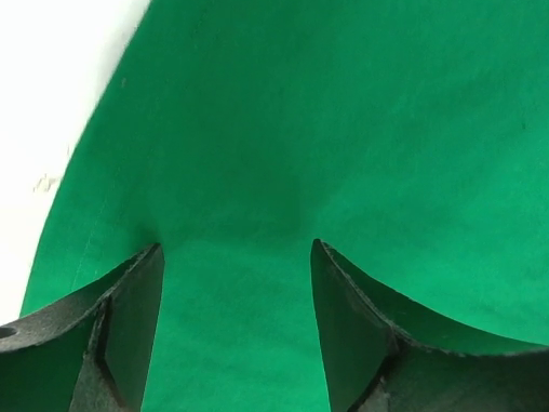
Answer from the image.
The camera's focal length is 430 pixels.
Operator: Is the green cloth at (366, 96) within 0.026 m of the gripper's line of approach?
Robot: no
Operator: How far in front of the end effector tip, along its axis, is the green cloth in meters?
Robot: 0.036 m
